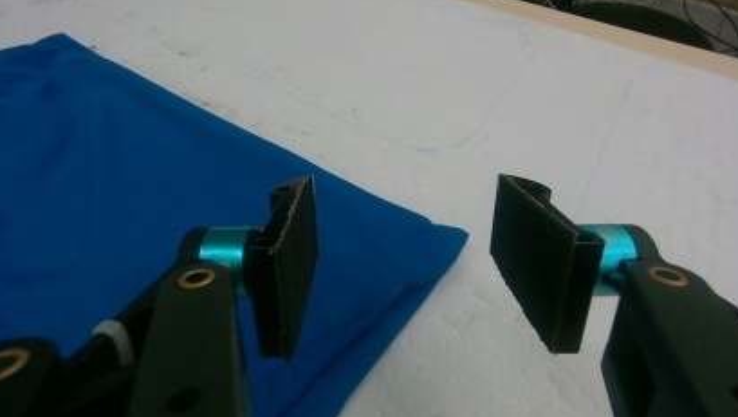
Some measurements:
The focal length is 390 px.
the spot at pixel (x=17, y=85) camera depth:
27.1 cm.
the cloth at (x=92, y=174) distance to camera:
21.8 cm.
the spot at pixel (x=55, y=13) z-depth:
34.8 cm.
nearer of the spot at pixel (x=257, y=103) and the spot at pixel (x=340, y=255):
The spot at pixel (x=340, y=255).
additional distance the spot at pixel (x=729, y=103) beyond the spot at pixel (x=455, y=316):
9.5 cm.
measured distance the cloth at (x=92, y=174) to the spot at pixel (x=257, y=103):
10.6 cm.
